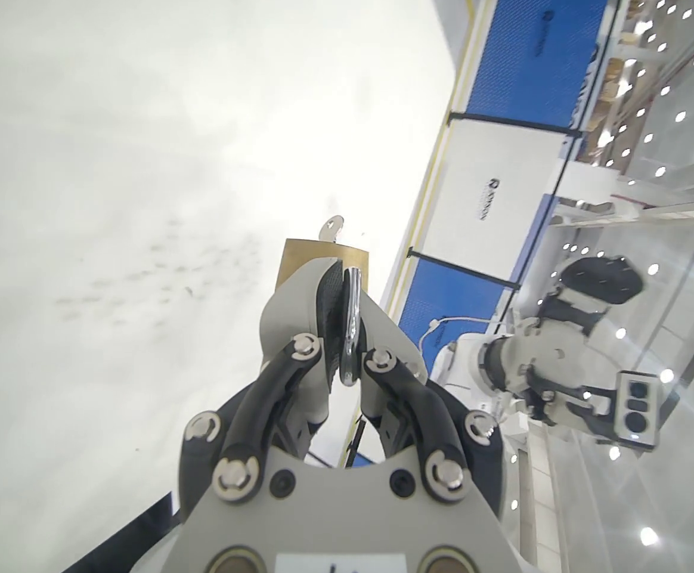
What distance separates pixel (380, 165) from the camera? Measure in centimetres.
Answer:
40.9 centimetres
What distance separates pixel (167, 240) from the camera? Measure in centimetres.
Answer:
18.2 centimetres
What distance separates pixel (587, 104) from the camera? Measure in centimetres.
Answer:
239.8 centimetres
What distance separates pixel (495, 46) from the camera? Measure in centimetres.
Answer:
265.2 centimetres
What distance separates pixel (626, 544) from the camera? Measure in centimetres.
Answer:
305.2 centimetres
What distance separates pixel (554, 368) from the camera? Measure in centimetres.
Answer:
23.3 centimetres
